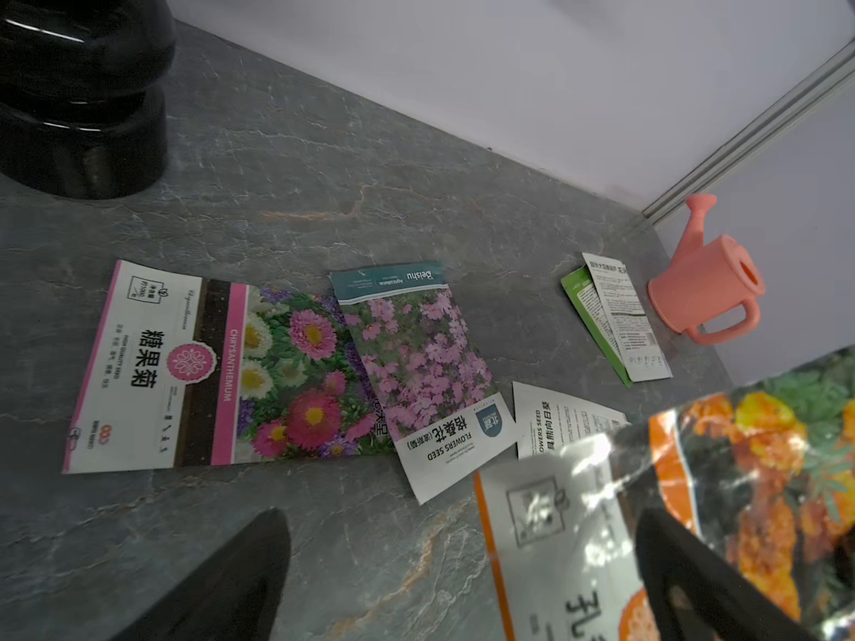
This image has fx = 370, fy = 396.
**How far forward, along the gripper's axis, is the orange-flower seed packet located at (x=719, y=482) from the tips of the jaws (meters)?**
0.020 meters

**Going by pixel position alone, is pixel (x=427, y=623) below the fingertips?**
yes

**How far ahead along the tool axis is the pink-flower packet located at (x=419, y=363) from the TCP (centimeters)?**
19.3 centimeters

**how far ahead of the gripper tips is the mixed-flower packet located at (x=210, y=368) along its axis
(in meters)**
0.125 meters

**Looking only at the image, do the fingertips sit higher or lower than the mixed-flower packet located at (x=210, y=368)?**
lower

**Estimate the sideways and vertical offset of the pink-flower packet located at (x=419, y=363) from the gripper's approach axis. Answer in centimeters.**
2.8 centimeters to the left and 7.6 centimeters down

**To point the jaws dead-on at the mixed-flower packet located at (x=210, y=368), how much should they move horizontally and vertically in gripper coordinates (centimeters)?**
14.8 centimeters to the left and 3.5 centimeters down

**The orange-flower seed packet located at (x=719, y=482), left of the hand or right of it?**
right

